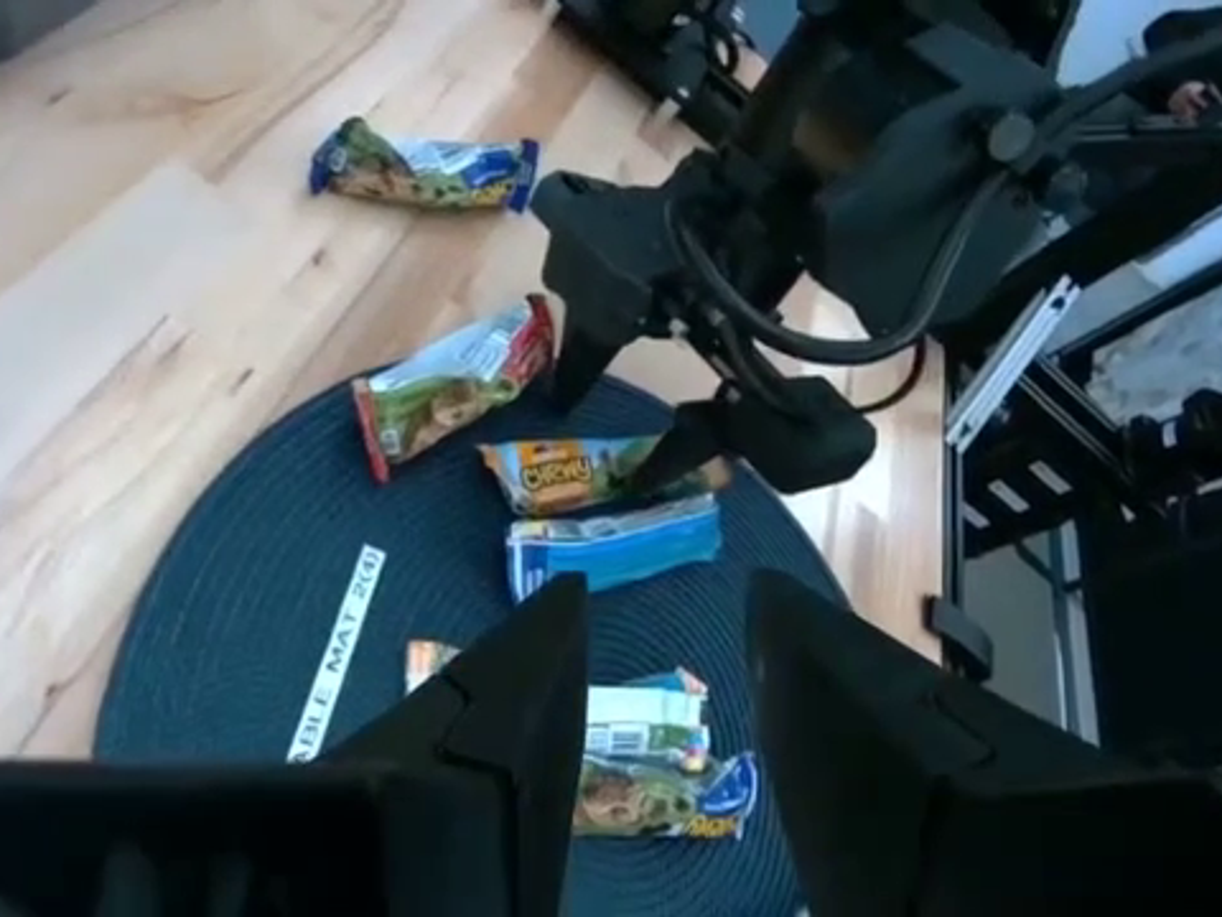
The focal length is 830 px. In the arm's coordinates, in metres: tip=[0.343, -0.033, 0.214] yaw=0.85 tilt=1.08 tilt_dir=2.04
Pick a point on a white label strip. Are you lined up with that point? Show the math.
White label strip: at (370, 564)
Going straight down, the gripper lands at: (234, 857)
Offset right in the picture ≈ 0.023 m
Offset up in the picture ≈ 0.108 m
Picture right, in the arm's axes = (cos(yaw), sin(yaw)) = (cos(0.85), sin(0.85)) = (0.660, 0.751)
Picture up, in the arm's axes = (-sin(yaw), cos(yaw)) = (-0.751, 0.660)
Move = offset right · picture right + offset up · picture up = 0.023 · (0.660, 0.751) + 0.108 · (-0.751, 0.660) = (-0.066, 0.089) m
Goal = tip + move = (0.343, -0.033) + (-0.066, 0.089) = (0.277, 0.056) m
Distance to move = √((-0.066)² + 0.089²) = 0.111 m
Lined up (within 0.02 m)? 0.111 ≥ 0.02, so no
